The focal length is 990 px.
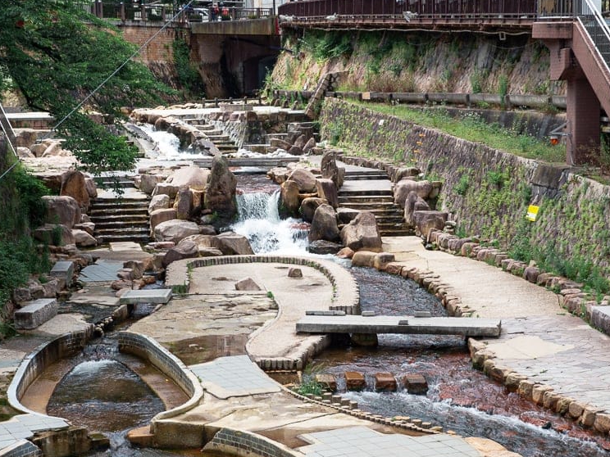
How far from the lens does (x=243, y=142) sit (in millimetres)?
41418

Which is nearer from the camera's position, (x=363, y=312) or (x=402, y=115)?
(x=363, y=312)

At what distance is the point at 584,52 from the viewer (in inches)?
870

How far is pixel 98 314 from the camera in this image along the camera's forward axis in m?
20.6

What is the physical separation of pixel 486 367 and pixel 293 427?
15.1 ft

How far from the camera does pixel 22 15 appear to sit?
22.5 m

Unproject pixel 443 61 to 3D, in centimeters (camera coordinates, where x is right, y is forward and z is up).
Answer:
(502, 3648, 609)

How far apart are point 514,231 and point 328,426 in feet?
40.2

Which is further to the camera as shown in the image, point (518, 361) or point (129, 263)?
point (129, 263)

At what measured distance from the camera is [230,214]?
29478 millimetres

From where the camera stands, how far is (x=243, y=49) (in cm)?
6246

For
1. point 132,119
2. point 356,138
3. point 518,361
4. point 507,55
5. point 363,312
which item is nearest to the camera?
point 518,361

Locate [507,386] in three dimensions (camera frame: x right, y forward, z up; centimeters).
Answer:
(330, 1620, -257)

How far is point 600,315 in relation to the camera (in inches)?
717

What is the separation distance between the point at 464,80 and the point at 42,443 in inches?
956

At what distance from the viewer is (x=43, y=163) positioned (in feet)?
107

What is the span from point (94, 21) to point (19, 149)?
12.1 meters

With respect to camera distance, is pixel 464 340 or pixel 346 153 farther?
pixel 346 153

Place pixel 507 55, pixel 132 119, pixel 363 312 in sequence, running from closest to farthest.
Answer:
pixel 363 312, pixel 507 55, pixel 132 119

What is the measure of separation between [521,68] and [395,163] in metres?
5.30

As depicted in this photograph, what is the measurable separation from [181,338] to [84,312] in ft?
10.2

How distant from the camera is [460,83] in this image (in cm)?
3478

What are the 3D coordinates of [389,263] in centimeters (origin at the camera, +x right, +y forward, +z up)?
(217, 2551, -89)
